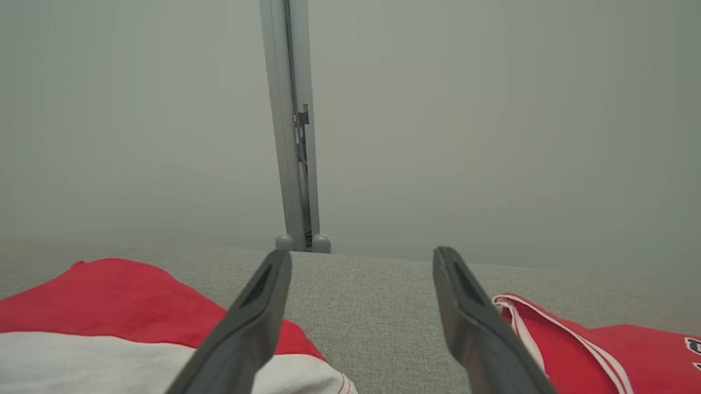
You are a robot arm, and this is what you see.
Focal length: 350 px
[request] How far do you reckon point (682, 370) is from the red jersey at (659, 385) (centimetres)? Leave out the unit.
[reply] 2.8
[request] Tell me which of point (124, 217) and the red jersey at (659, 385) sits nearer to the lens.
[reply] red jersey at (659, 385)
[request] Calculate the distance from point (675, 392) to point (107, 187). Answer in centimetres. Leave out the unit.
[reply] 93.0
